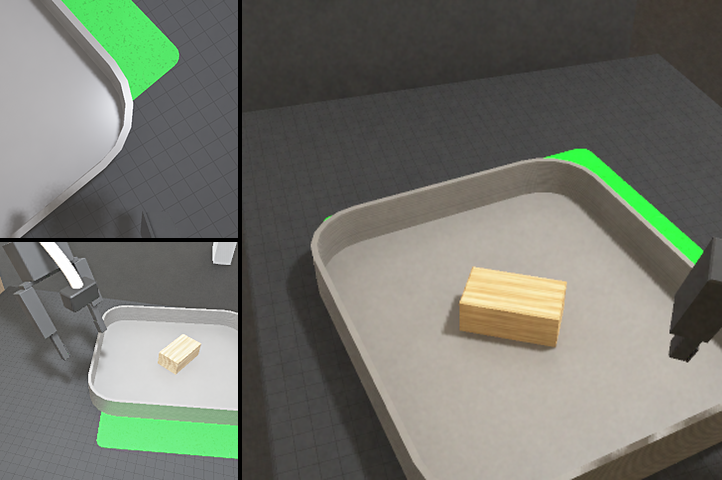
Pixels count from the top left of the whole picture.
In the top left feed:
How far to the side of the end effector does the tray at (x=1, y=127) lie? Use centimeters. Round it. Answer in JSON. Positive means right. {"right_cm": -7}
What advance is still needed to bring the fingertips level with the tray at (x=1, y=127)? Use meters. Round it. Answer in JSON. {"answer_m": 0.10}
